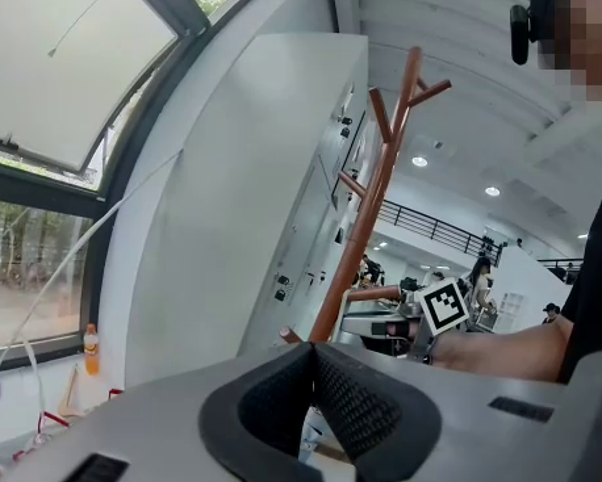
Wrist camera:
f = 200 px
Query: Tell me the distance from the camera to the surface at 192,317.
[a] 82.4 cm
[b] 48.4 cm
[c] 140.2 cm
Result: b
Query: Determine the distance from the surface at 440,315 to the surface at 339,147.
[a] 92.4 cm
[b] 56.7 cm
[c] 150.5 cm
Result: b
Query: The surface at 237,195 is how far from the camera?
[a] 48.1 cm
[b] 33.1 cm
Result: a
Query: Is the surface at 304,210 further back in the scene than the surface at 440,315?
[a] No
[b] Yes
Result: b
Query: camera to the surface at 339,147 distance pls
[a] 115.0 cm
[b] 61.2 cm
Result: b
Query: Where along the depth axis is the surface at 205,357, counting from the camera?
[a] 21.7 cm
[b] 99.8 cm
[c] 46.5 cm
[d] 10.1 cm
Result: c
